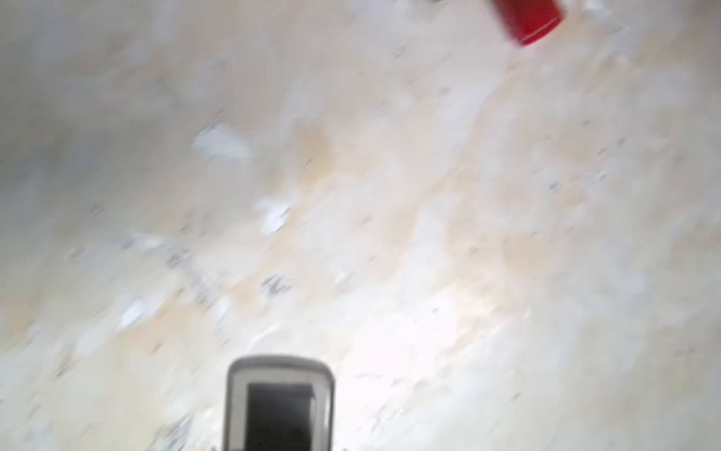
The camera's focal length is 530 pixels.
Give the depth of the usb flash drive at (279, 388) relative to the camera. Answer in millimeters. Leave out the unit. 83
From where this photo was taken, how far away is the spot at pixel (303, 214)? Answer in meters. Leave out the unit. 0.184
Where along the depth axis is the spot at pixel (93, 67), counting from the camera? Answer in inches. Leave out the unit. 6.3
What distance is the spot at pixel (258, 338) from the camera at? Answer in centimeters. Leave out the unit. 18.6
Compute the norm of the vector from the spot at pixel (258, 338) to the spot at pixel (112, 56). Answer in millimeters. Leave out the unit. 103
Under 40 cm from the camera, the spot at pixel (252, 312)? yes
